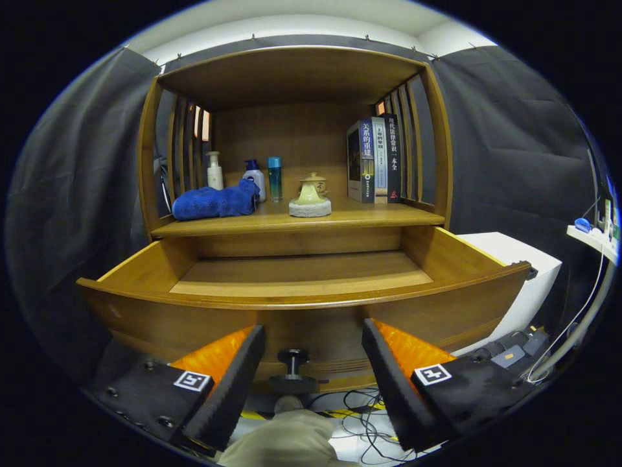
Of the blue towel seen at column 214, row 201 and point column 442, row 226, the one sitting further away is the blue towel seen at column 214, row 201.
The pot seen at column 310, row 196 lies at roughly 0.37 m from the camera.
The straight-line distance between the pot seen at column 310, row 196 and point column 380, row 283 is 0.22 m.
